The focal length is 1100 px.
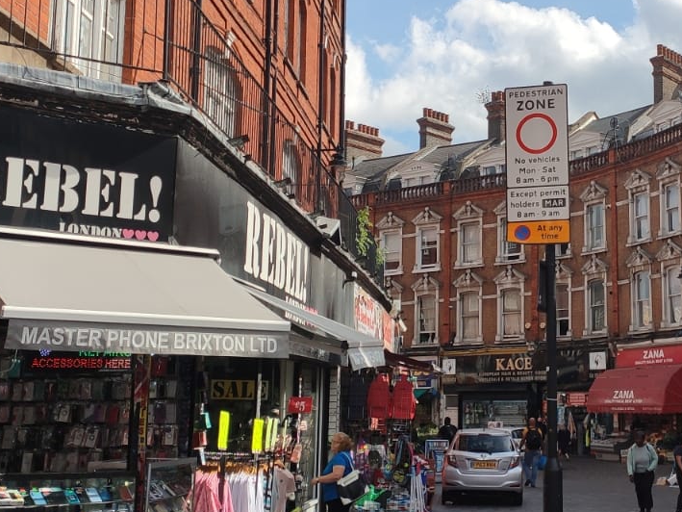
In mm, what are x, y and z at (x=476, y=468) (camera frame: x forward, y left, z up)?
(22063, -2725, -4234)

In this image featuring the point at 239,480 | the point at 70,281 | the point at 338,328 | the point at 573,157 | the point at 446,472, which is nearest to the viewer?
the point at 70,281

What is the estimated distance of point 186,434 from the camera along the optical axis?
11.6 meters

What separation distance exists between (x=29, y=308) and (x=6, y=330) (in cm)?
94

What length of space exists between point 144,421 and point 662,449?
30418mm

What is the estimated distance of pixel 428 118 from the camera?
5714 centimetres

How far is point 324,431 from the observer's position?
1929cm

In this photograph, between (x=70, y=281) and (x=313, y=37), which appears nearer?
(x=70, y=281)

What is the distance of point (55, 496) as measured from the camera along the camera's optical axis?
853 cm

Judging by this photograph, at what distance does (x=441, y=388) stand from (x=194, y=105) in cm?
3900

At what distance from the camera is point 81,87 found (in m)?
9.24

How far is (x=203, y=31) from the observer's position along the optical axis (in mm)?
13745

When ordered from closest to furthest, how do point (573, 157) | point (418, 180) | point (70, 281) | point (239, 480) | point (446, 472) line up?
point (70, 281) < point (239, 480) < point (446, 472) < point (573, 157) < point (418, 180)

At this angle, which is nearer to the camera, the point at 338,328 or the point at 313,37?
the point at 338,328

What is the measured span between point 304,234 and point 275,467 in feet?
13.6

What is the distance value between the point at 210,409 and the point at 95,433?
368 centimetres

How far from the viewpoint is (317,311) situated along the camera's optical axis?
58.3ft

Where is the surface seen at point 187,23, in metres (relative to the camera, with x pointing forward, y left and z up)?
(12.96, 1.75, 2.68)

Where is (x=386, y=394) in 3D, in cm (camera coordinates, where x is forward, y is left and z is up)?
(2514, -105, -311)

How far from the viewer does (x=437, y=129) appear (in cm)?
5753

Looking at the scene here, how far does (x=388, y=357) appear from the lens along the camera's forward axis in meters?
23.8

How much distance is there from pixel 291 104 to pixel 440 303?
30770 millimetres

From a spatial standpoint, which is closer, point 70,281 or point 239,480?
point 70,281
